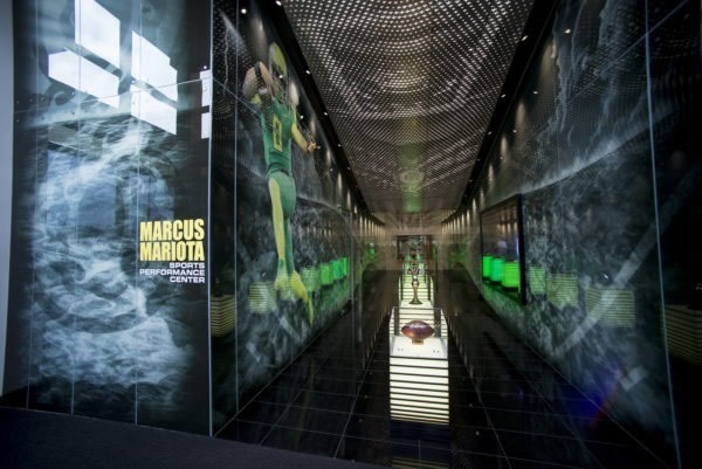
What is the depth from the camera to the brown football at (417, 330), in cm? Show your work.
Opposite edges: (401, 330), (434, 330)
Real size parallel to the image plane ≈ 41.7 cm
Size in pixels = 434 - 401 = 33 px
Focal length ≈ 290 px
Depth = focal length × real size / size in pixels = 290 × 41.7 / 33 = 366.5 cm
